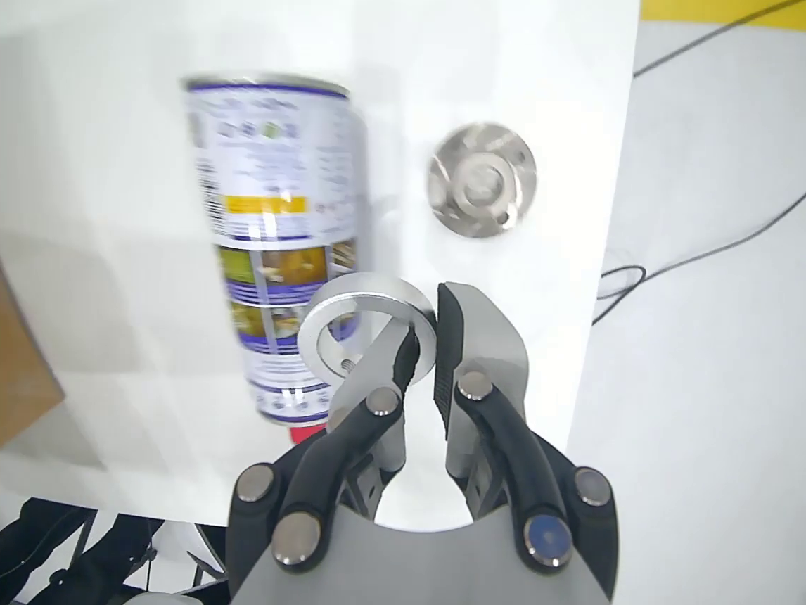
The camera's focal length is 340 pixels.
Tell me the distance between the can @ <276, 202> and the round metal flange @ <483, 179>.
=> 9.5 cm
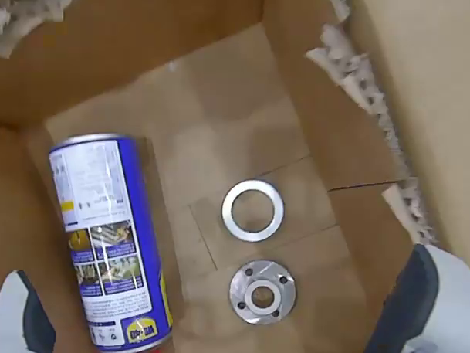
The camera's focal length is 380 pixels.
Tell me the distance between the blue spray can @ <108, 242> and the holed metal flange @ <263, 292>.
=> 13.5 cm
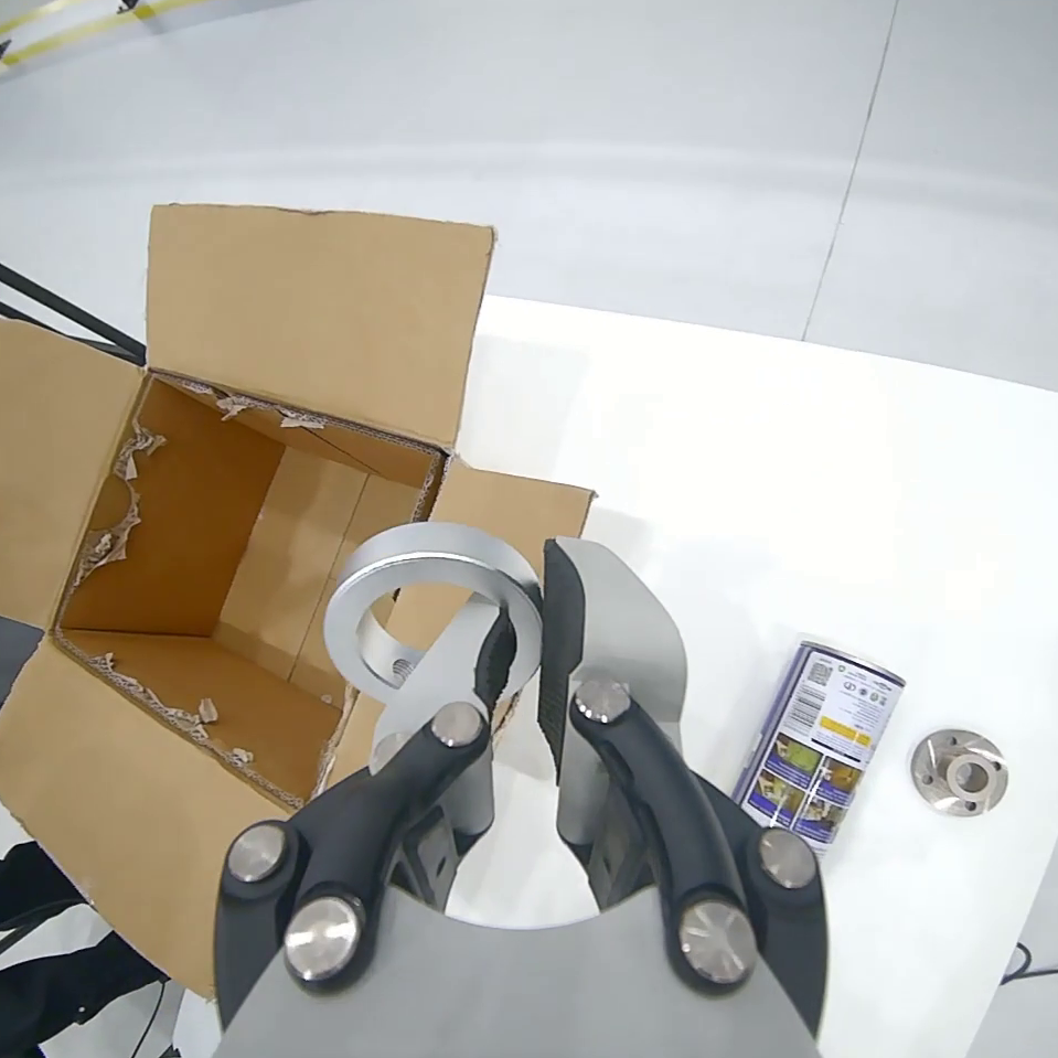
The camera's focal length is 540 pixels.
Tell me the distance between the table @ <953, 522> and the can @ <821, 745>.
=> 19.1 cm
